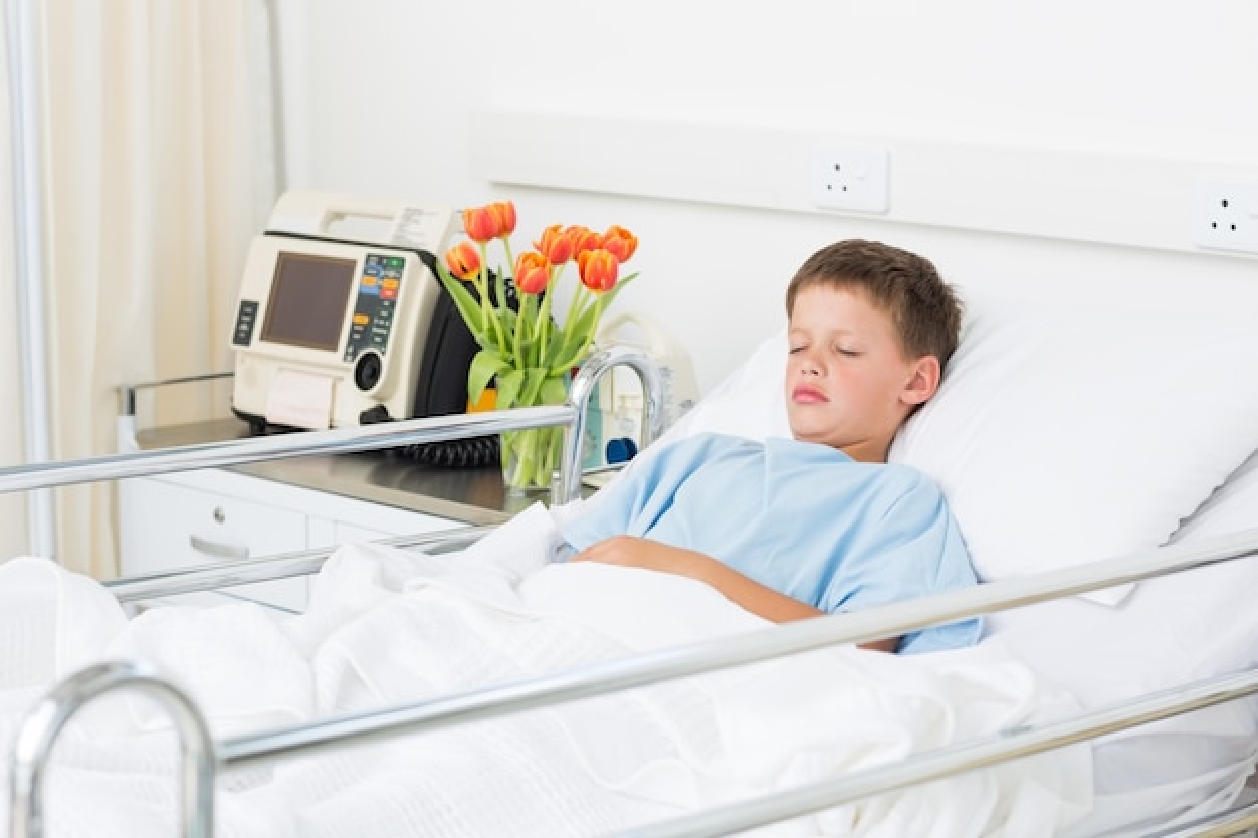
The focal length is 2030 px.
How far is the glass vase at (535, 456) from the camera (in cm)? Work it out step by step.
Edge pixels: (531, 429), (531, 492)
Physical span ≈ 8.5 cm
Apparent span = 492 − 429 = 63 px
Distance from the camera = focal length × physical span / apparent span = 2030 × 8.5 / 63 = 273.9 cm
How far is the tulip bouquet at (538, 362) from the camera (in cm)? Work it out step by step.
Edge pixels: (614, 226), (510, 488)
Physical span ≈ 38.3 cm
Apparent span = √((614 − 510)² + (488 − 226)²) = 282 px
Distance from the camera = focal length × physical span / apparent span = 2030 × 38.3 / 282 = 275.7 cm
